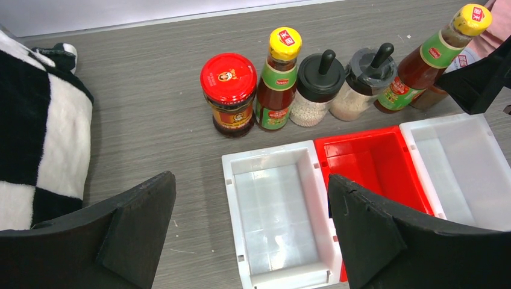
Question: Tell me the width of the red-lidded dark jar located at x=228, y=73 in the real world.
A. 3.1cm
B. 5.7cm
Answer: B. 5.7cm

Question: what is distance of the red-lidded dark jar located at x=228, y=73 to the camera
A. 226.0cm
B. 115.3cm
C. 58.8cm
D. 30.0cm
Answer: D. 30.0cm

